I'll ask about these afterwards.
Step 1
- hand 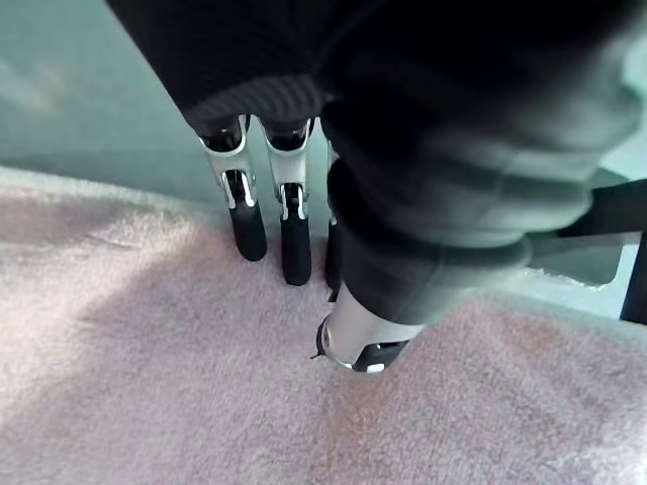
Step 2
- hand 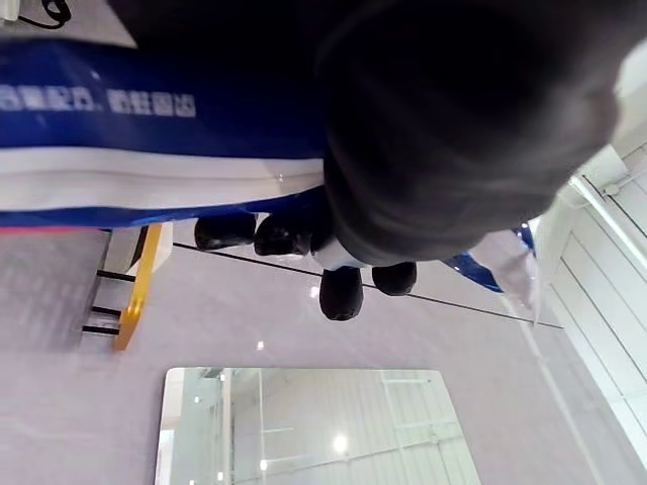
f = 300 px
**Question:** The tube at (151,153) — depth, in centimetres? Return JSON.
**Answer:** {"value_cm": 6.6}

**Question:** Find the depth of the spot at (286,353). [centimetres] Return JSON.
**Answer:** {"value_cm": 50.6}

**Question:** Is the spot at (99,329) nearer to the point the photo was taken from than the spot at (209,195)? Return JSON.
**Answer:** {"value": false}

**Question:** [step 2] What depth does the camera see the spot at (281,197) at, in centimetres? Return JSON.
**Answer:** {"value_cm": 9.5}

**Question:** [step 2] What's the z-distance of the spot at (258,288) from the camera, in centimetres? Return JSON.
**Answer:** {"value_cm": 54.5}

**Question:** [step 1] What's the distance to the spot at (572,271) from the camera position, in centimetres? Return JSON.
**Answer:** {"value_cm": 17.7}

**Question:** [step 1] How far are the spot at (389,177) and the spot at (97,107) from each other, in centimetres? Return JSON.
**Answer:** {"value_cm": 19.6}

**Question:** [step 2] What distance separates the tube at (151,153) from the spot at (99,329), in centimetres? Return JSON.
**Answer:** {"value_cm": 40.3}

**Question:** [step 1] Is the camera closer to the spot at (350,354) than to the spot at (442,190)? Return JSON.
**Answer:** {"value": false}

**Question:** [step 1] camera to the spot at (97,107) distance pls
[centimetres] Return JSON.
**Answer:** {"value_cm": 17.4}

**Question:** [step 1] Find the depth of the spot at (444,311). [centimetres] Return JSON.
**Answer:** {"value_cm": 8.6}

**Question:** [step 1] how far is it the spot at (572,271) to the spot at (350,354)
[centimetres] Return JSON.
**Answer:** {"value_cm": 16.1}

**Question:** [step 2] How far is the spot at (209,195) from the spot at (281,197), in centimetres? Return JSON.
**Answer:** {"value_cm": 2.1}

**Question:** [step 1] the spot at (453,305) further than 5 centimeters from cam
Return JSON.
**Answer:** {"value": true}

